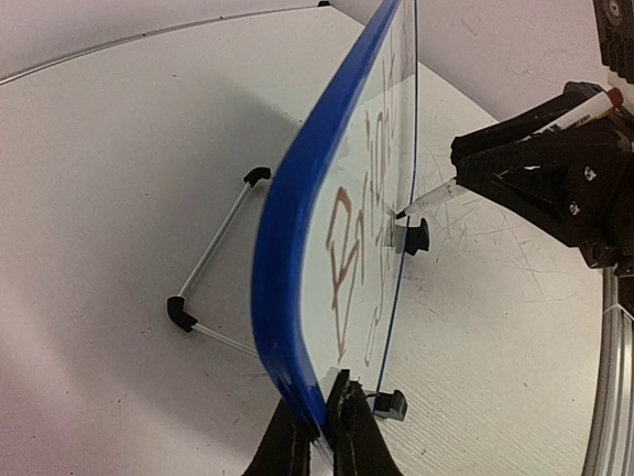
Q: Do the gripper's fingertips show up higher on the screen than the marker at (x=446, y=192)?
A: No.
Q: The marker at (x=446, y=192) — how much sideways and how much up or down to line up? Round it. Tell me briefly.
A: 2 inches to the right and 1 inch up to line up with the marker at (x=446, y=192).
